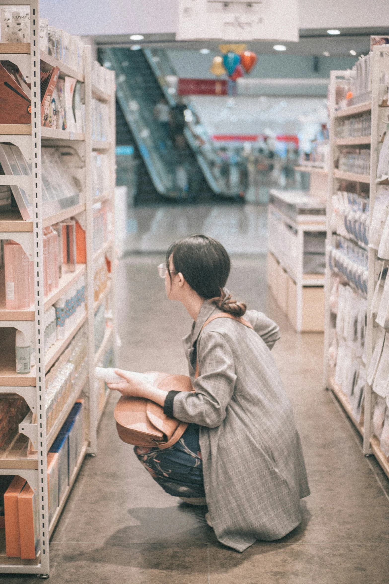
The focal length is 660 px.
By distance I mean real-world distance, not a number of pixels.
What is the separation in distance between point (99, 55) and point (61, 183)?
650 cm

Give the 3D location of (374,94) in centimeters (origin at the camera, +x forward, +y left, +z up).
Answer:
(320, -87, 95)

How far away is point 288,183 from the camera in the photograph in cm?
2139

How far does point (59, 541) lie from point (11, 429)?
1.67 ft

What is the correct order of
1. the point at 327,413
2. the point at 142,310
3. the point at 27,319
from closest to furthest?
the point at 27,319
the point at 327,413
the point at 142,310

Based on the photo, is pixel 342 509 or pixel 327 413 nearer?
pixel 342 509

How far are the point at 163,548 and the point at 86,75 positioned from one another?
2271 mm

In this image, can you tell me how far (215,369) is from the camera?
2.46 m

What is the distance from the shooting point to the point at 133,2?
7.30 metres

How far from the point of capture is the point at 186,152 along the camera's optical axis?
21.4m

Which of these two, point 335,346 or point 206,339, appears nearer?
point 206,339

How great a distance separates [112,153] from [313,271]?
8.23ft

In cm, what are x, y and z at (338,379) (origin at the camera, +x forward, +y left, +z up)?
(432, -94, -57)

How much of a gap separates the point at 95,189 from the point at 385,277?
1652 millimetres

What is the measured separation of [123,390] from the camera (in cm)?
255

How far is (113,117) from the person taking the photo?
4582 millimetres

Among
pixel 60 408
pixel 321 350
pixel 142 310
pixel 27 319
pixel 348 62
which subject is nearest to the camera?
pixel 27 319

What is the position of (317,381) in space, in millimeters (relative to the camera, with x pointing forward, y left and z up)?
(4852, -904, -658)

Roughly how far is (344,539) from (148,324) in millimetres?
3975

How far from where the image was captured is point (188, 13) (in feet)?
14.9

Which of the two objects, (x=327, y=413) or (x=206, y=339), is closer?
(x=206, y=339)

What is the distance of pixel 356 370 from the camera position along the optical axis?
391cm

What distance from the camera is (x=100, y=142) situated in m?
3.88
